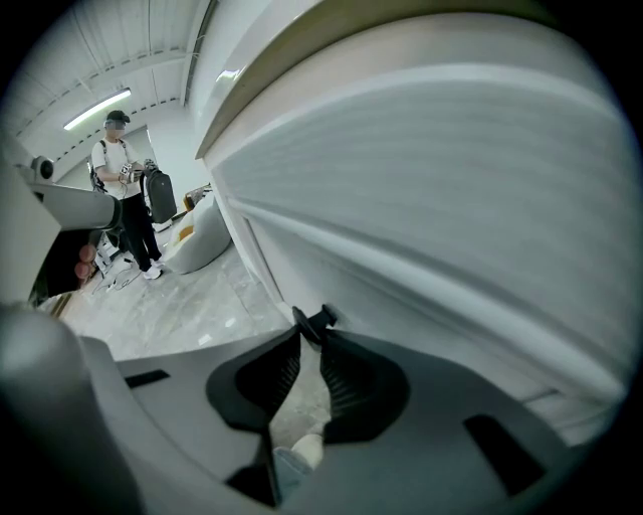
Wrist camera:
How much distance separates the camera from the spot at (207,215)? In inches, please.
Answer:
~43.0 inches
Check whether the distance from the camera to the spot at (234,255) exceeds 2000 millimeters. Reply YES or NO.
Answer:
NO
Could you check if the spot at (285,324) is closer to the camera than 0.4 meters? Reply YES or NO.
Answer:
NO
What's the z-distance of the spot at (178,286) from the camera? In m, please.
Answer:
~1.041 meters
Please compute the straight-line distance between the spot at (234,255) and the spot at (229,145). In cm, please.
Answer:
~118.2 centimeters
